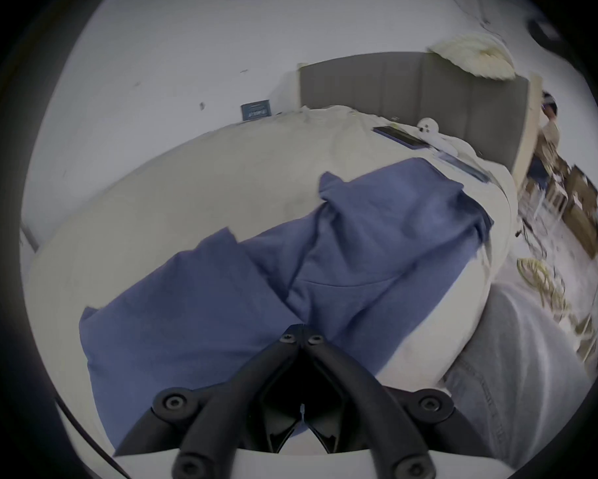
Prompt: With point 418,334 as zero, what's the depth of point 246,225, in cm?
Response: 9.9 cm.

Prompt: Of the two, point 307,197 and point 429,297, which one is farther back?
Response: Point 307,197.

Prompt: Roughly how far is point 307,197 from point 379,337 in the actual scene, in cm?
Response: 18.4 cm.

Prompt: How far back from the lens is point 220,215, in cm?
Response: 22.6 cm.

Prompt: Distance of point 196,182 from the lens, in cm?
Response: 31.3 cm.

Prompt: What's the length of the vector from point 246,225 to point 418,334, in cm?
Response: 20.2 cm.

